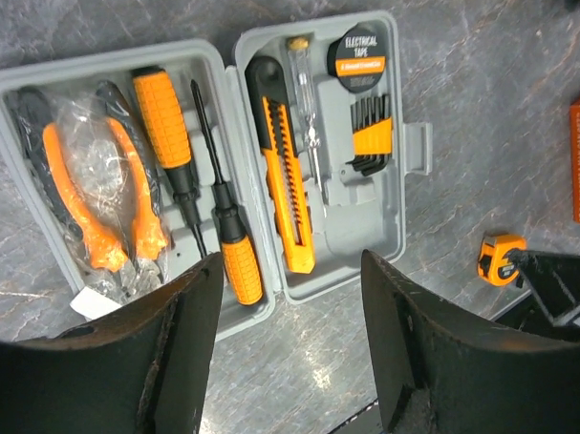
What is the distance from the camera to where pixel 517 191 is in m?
0.42

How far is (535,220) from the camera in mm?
455

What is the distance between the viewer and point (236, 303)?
29.2cm

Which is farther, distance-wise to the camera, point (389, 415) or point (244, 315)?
point (244, 315)

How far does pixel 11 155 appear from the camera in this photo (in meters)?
0.19

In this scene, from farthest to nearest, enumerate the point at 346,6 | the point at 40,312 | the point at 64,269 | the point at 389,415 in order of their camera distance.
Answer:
the point at 346,6 → the point at 40,312 → the point at 64,269 → the point at 389,415

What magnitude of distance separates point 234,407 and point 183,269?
165 millimetres

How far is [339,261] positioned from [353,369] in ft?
0.47

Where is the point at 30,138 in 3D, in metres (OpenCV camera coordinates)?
(-0.131, -0.039, 0.188)

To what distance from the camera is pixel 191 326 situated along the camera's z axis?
104 mm

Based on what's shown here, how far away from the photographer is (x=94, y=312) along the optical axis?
230mm

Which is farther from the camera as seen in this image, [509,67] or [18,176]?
[509,67]

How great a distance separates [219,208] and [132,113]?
3.14 inches

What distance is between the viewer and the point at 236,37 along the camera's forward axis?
0.780ft

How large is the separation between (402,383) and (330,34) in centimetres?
21.9

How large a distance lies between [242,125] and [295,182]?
0.06 meters

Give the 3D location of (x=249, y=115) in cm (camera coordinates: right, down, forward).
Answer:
(-2.5, -6.3, 23.4)

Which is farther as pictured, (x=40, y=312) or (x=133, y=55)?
(x=40, y=312)

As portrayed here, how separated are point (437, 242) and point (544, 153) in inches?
6.80

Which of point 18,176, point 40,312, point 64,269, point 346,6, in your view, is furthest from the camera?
point 346,6

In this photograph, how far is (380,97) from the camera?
0.920 feet

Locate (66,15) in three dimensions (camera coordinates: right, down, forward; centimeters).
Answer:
(-11.9, -10.7, 19.8)

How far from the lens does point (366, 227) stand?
0.33 metres
